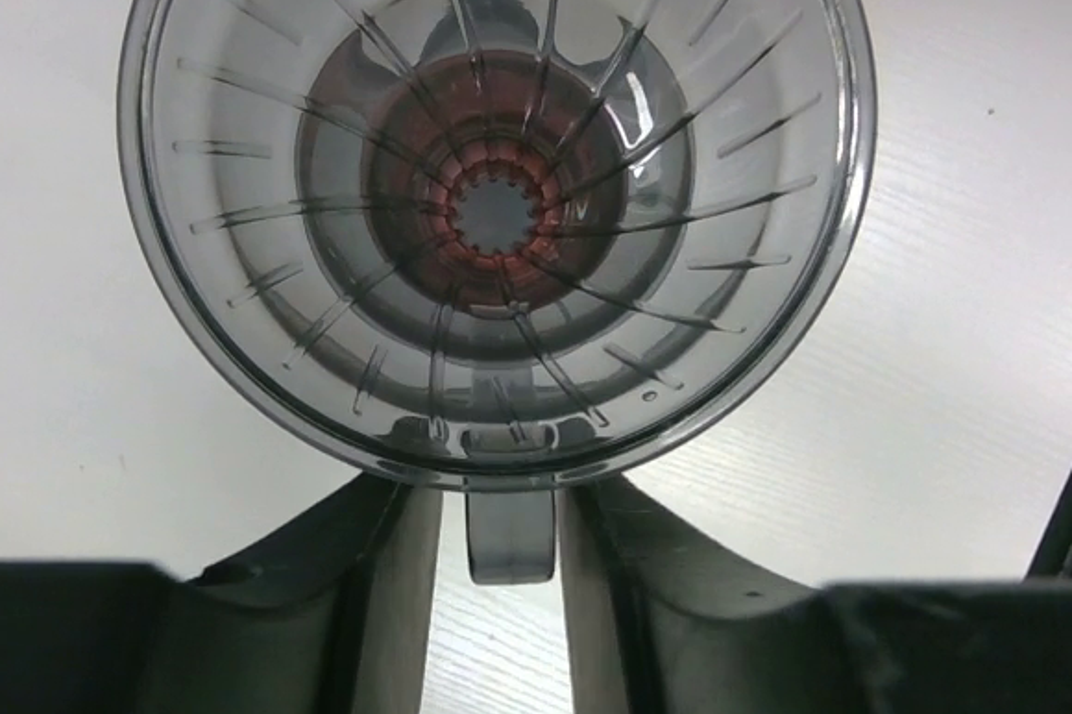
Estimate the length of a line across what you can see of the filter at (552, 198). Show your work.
True size ≈ 10.2 cm
Edge pixels: (130, 198), (862, 198)
Apparent size = 862 − 130 = 732 px
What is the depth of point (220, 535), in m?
0.311
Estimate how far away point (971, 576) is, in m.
0.311
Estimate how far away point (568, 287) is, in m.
0.142
